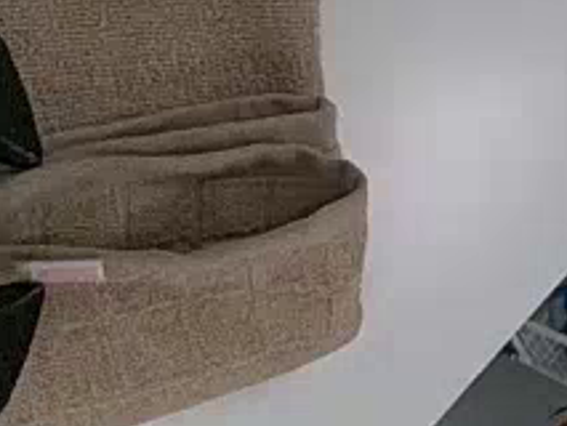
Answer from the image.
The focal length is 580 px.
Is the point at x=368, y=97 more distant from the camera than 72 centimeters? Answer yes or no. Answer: no
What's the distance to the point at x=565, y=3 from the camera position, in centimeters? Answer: approximately 34.4 centimeters
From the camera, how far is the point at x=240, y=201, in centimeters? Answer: approximately 24.8 centimeters
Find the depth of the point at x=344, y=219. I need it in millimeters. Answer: approximately 242 millimeters
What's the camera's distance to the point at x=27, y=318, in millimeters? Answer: approximately 174 millimeters
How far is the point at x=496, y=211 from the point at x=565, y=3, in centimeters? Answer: approximately 12.5 centimeters
